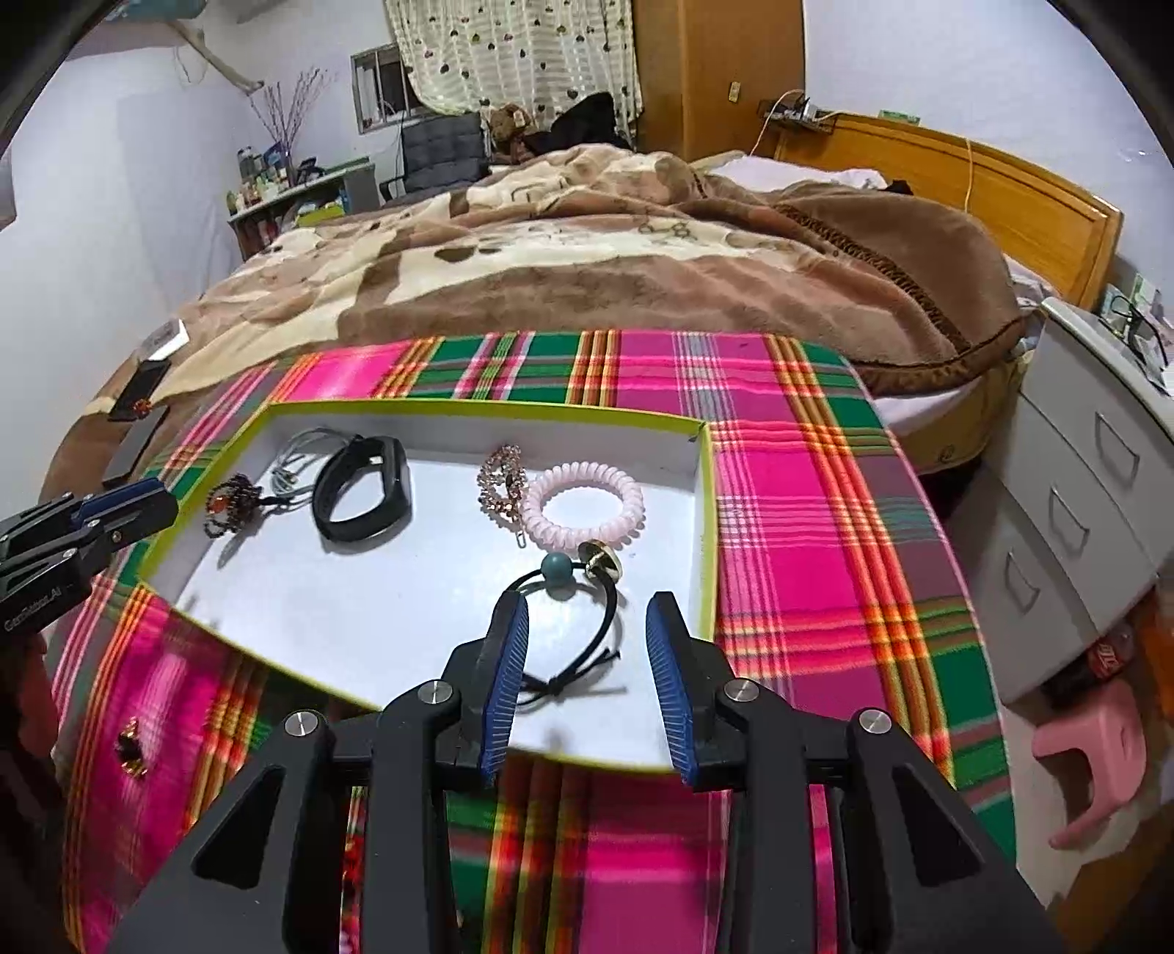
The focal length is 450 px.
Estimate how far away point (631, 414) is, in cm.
21.1
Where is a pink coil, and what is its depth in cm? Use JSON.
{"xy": [544, 531], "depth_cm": 19.6}
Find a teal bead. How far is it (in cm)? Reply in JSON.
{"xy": [556, 564], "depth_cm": 17.8}
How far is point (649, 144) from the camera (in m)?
1.764
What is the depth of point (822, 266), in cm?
59.2
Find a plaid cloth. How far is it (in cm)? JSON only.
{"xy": [841, 597], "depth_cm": 17.0}
